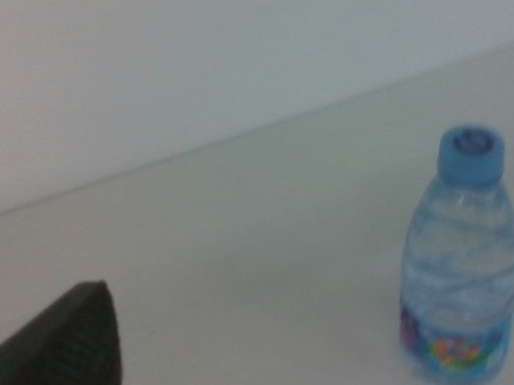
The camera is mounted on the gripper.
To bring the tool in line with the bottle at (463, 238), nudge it right.
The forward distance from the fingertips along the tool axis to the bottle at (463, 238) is 20.4 cm.
